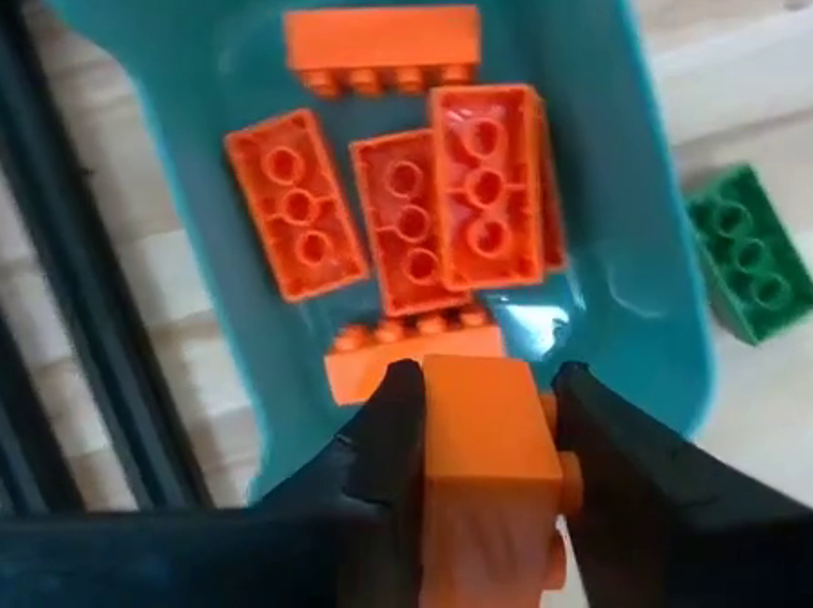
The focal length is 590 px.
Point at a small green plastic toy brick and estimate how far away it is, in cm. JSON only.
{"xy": [765, 290], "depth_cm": 22.5}
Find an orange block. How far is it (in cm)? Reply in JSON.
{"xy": [277, 152], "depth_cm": 21.2}
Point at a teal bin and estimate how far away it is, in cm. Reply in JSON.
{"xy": [180, 13], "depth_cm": 19.6}
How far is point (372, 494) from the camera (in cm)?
6.1
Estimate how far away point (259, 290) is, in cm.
21.6
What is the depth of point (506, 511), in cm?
8.0
